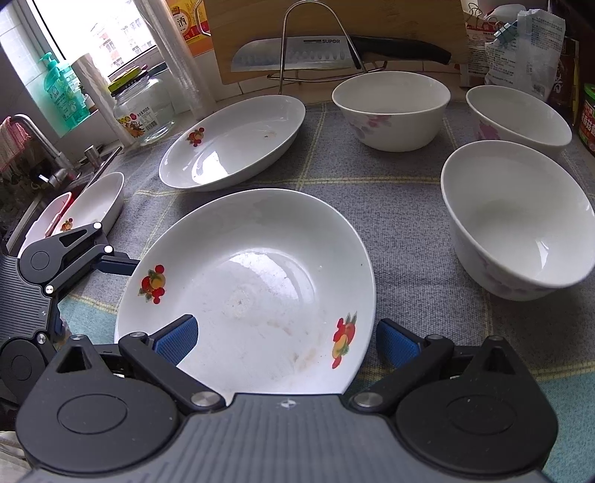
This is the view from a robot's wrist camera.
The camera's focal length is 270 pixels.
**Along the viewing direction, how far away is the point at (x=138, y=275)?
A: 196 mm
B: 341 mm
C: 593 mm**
A

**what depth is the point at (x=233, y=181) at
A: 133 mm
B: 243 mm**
B

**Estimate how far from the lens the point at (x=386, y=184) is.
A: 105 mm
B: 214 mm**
B

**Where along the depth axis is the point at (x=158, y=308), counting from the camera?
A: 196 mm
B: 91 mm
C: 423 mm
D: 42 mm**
A

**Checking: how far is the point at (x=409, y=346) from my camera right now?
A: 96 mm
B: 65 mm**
A

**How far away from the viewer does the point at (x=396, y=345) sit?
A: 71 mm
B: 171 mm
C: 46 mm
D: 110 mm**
D

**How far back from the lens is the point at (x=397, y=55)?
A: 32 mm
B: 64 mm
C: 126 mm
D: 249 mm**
D

